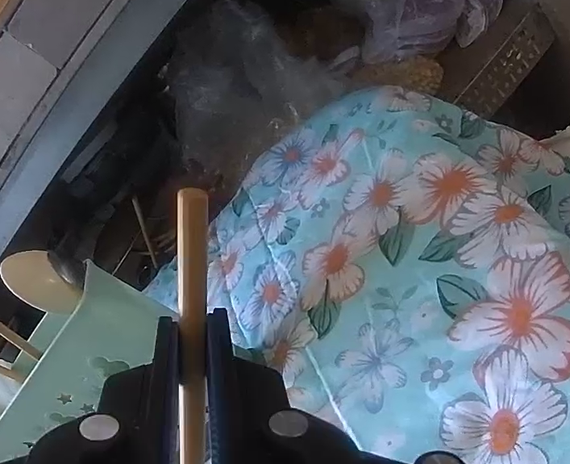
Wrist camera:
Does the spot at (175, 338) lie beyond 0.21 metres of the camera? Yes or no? no
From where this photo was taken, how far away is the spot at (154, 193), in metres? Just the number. 0.786
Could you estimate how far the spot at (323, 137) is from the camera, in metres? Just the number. 0.459
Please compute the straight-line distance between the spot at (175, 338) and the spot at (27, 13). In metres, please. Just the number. 0.326
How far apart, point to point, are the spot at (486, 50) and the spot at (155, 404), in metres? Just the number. 0.578
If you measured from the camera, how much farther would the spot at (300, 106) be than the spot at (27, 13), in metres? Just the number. 0.280
